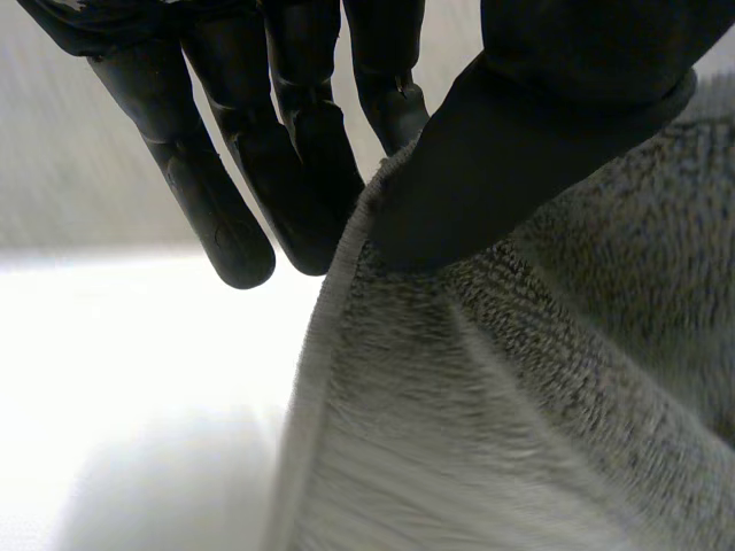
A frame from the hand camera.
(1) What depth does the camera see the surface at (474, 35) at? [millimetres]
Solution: 691 millimetres from the camera.
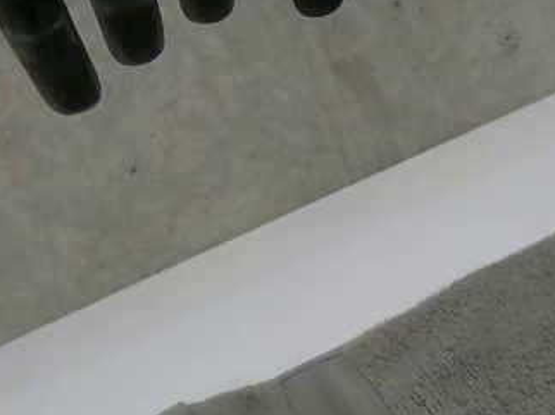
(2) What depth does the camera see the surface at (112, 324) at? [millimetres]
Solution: 594 millimetres from the camera.
